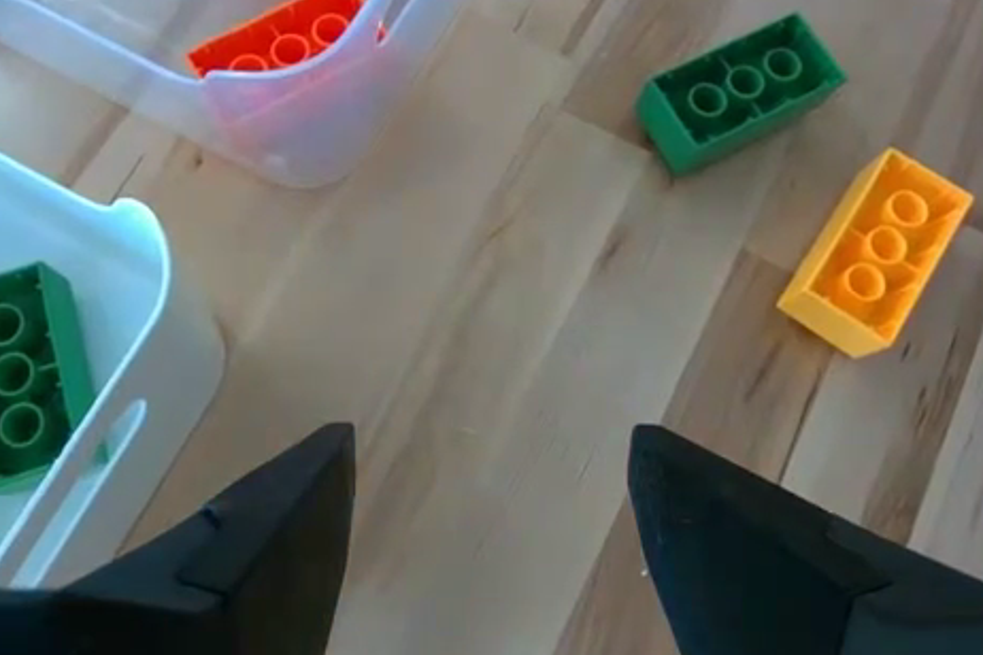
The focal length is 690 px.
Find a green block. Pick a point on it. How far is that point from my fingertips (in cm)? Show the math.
Where the fingertips would meet: pixel (504, 461), depth: about 11.0 cm
Green block: pixel (730, 96), depth: about 23.9 cm
Forward = object depth - fingertip depth = 23.9 - 11.0 = 12.9 cm
Right of the fingertips: about 9.1 cm
Down from the fingertips: about -10.4 cm
Straight-line distance = sqrt(forward^2 + right^2 + down^2) = sqrt(12.9^2 + 9.1^2 + (-10.4)^2) = 18.9 cm
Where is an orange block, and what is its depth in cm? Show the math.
Pixel: (869, 266)
Opposite edges: (825, 338), (927, 169)
Span in pixels = sqrt((927 - 825)^2 + (338 - 169)^2) = 197 px
Physical span: about 6.8 cm
Distance = focal length * physical span / span in pixels = 690 * 6.8 / 197 = 23.8 cm
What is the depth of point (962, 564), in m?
0.221
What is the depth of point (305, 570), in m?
0.079
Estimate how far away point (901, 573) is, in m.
0.063
